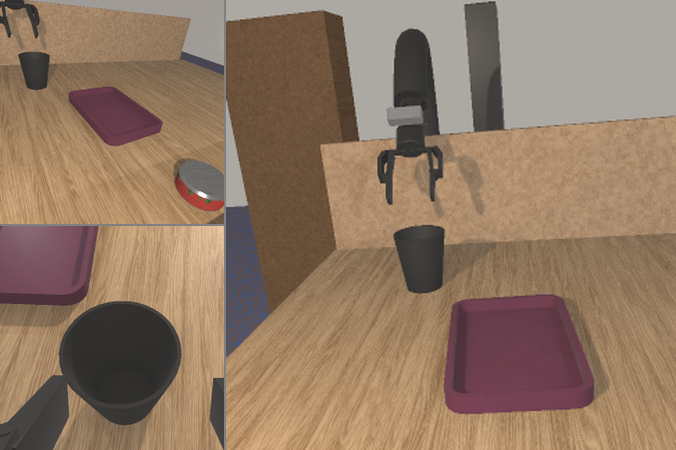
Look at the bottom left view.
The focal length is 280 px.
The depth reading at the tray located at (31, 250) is 41.3 centimeters.
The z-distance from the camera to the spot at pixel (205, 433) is 26.5 centimeters.
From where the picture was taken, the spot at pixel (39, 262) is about 40.0 centimeters away.
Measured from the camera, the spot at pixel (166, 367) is 23.3 centimeters away.
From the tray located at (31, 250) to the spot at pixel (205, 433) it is 33.5 centimeters.
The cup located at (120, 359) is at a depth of 29.0 centimeters.
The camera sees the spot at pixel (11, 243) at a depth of 42.4 centimeters.
